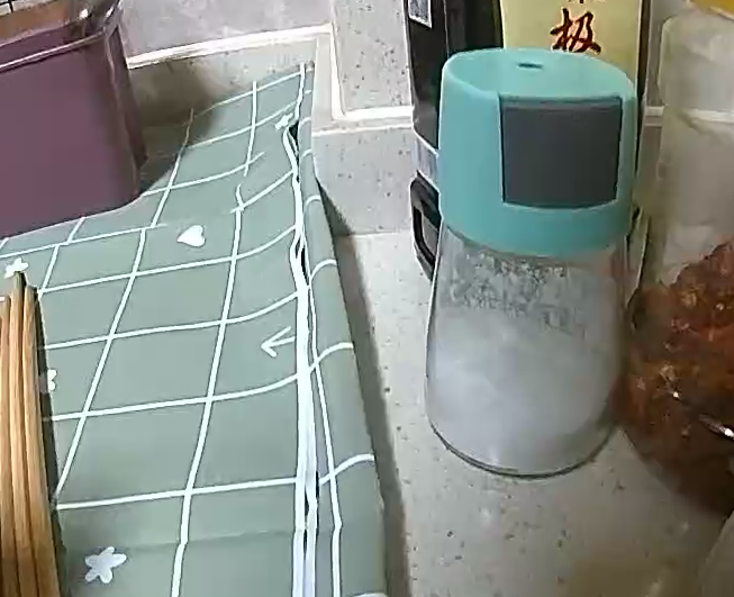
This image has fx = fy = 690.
Tell me if the spot at 671,468 is beyond 47 centimeters from the camera. True or false?
false

What's the z-distance of the spot at 175,589 from the camera, in cm? Just the number.
17.4

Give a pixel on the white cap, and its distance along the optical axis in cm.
white cap not visible

Any teal cap in view? True or false?
true

